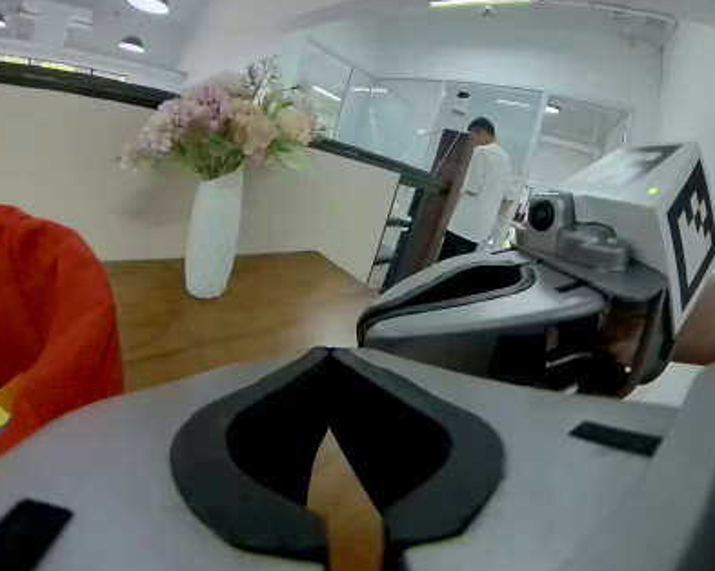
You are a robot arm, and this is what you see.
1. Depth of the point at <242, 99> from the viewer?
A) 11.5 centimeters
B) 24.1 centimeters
B
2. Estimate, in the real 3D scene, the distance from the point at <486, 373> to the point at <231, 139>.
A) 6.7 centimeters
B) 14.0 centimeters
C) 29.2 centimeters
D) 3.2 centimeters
C
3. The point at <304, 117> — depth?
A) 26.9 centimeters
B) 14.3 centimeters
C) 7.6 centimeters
A
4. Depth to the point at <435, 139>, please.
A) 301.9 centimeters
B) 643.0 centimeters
A
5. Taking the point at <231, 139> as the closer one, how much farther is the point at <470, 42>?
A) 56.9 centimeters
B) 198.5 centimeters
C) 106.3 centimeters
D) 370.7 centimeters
B
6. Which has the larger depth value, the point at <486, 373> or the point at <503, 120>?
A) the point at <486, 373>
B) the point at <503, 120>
B
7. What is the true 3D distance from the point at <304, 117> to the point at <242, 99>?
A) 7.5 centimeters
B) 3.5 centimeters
A
